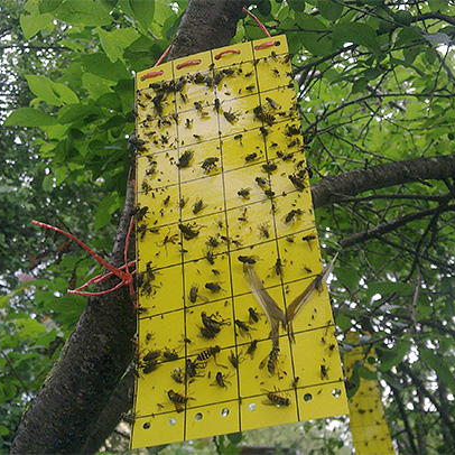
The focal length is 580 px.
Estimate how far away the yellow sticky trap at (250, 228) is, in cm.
30.1
